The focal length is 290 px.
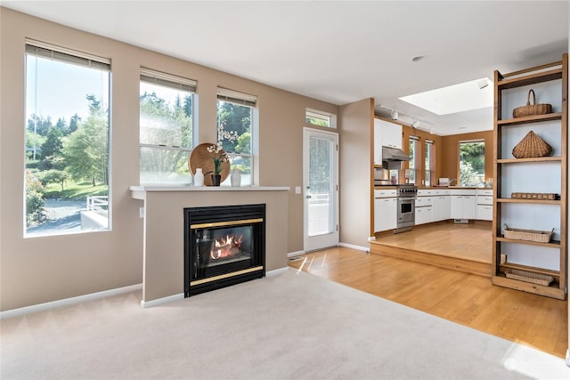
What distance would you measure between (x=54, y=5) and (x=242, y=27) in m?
1.53

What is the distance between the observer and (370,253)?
15.8ft

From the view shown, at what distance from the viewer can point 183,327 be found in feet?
7.62

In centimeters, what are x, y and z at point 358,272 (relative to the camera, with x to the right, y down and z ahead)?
(94, 106, 375)

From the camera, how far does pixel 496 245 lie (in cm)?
336

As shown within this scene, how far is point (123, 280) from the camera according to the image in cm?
304

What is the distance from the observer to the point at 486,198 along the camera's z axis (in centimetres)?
694

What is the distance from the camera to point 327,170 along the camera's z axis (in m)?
5.20

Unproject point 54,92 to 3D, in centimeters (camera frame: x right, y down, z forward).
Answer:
(-215, -91, 274)

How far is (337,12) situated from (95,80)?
95.5 inches

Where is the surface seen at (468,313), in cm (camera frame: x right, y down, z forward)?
(161, 108, 257)

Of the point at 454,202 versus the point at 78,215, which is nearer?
the point at 78,215

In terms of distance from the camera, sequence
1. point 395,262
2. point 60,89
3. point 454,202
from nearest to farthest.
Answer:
point 60,89, point 395,262, point 454,202

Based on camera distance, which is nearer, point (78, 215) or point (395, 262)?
point (78, 215)

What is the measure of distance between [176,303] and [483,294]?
10.1ft

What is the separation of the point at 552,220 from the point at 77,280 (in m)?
4.93

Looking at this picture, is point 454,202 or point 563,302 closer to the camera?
point 563,302

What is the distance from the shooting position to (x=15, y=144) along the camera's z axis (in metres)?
2.48

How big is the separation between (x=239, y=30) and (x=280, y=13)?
478 millimetres

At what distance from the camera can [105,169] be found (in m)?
3.01

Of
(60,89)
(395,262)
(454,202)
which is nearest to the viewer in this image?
(60,89)

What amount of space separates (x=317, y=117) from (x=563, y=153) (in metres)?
3.25

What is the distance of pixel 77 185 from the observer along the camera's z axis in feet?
9.39
